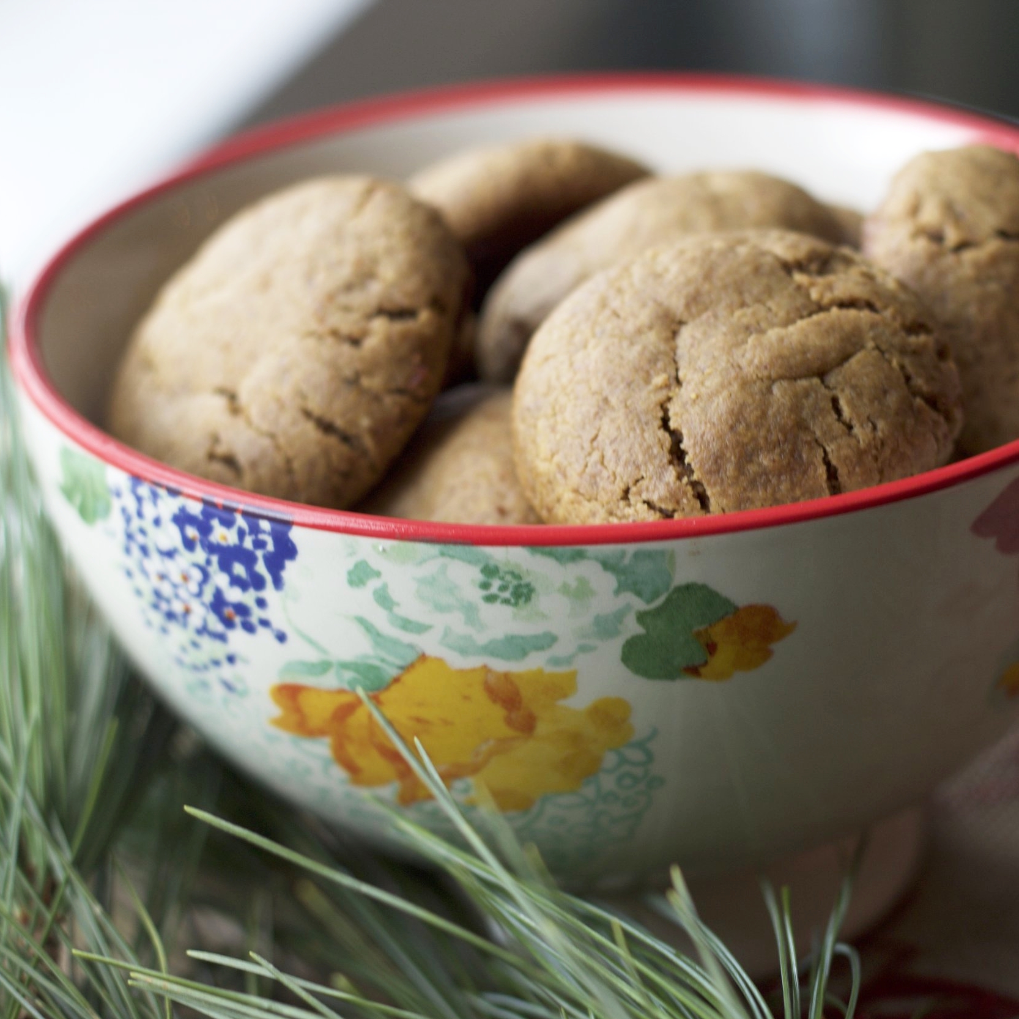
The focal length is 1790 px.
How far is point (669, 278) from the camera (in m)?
0.27
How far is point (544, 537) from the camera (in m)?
0.23
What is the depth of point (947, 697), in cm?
25.7
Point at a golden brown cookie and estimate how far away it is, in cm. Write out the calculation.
Location: (728, 384)
Edges: (514, 415), (948, 353)
Apparent size = √((948 − 514)² + (415 − 353)²) = 438 px
Physical size ≈ 6.3 cm
Distance = focal length × physical size ÷ apparent size = 1790 × 6.3 ÷ 438 = 25.7 cm
